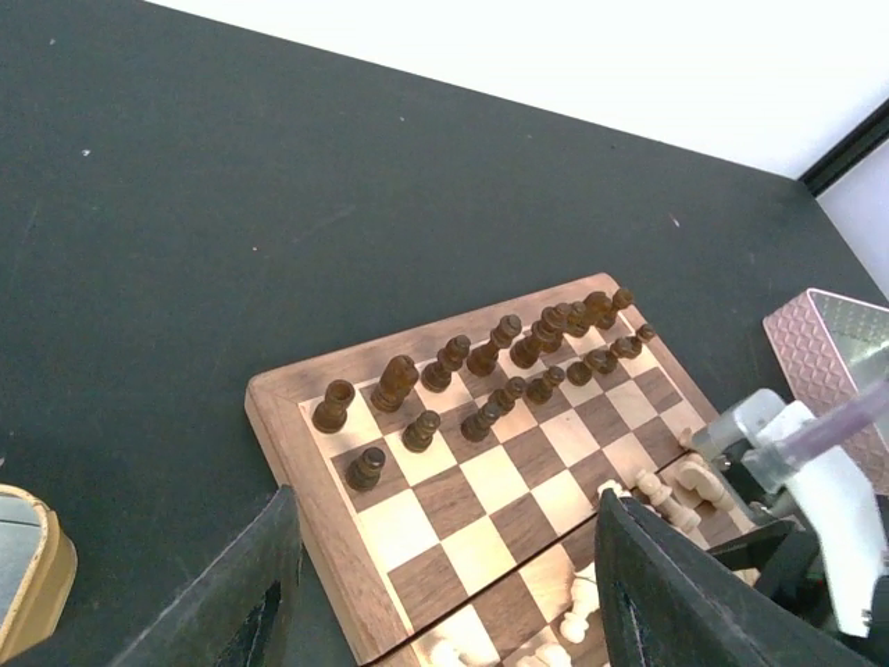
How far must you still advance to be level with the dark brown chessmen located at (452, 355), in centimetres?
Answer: 18.3 cm in the pointing direction.
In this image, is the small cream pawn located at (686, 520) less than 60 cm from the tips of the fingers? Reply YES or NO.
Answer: YES
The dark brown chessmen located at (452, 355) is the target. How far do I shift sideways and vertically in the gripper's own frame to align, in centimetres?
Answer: Move the gripper 0.1 cm left and 6.1 cm down.
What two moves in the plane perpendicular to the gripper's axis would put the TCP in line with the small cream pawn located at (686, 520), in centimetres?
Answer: The in-plane displacement from the gripper axis to the small cream pawn located at (686, 520) amounts to 13.4 cm right and 15.6 cm down.
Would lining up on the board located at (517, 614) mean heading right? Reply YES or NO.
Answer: YES
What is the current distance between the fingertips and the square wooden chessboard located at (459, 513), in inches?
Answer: 7.4 in, roughly.
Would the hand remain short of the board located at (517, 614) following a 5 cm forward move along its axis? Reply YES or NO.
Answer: YES
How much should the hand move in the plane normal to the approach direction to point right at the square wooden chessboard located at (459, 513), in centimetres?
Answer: Move 0.3 cm right and 12.8 cm down.
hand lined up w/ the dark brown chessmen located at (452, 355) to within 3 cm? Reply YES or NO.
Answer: NO
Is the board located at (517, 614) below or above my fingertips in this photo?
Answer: The board located at (517, 614) appears below the fingertips in the photo.
